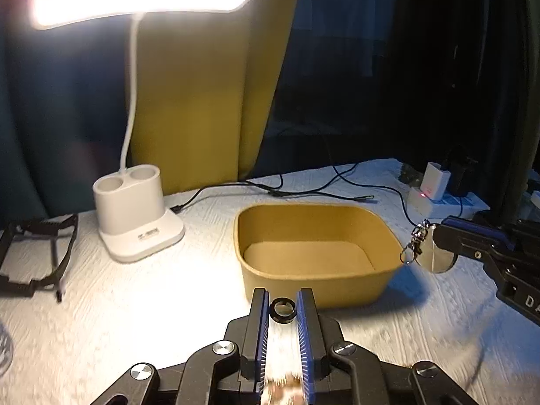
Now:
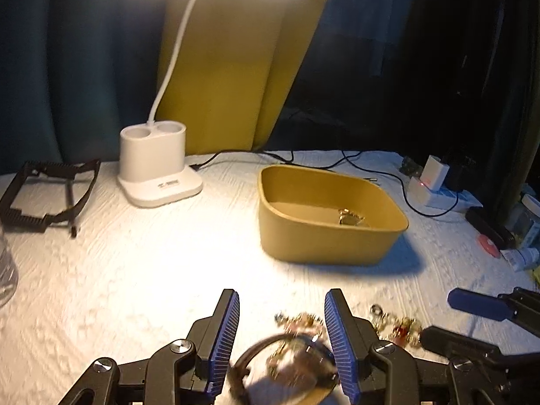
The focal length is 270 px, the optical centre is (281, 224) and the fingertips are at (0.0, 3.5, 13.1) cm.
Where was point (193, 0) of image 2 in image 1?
[134, 40]
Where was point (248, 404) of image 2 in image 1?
out of view
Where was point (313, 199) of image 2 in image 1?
[301, 234]
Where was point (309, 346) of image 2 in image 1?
out of view
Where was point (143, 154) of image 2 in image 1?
[117, 206]
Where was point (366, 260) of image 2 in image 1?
[361, 299]
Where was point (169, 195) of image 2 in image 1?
[149, 247]
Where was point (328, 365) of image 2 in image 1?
out of view
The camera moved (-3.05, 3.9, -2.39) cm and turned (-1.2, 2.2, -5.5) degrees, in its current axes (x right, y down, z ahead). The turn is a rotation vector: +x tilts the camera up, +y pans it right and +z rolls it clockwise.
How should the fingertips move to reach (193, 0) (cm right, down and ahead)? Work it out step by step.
Match in image 1: (134, 40)
Lens distortion: too large to triangulate
Depth by eye: about 17.6 cm
Right of the camera: about -8.2 cm
Down from the camera: about -20.8 cm
From the fingertips = (right, down, depth) - fingertips = (-8.2, -20.8, 17.6) - (0.0, 3.5, 13.1) = (-8.2, -24.3, 4.5) cm
Between the fingers? no
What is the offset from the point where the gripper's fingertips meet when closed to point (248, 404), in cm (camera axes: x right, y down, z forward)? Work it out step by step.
Match in image 1: out of view, so can't triangulate
Depth by eye: about 12.6 cm
Right of the camera: about -1.9 cm
Down from the camera: about 10.0 cm
From the fingertips = (right, down, depth) - fingertips = (-1.9, 10.0, 12.6) - (0.0, 3.5, 13.1) = (-1.9, 6.5, -0.5) cm
Between the fingers? no
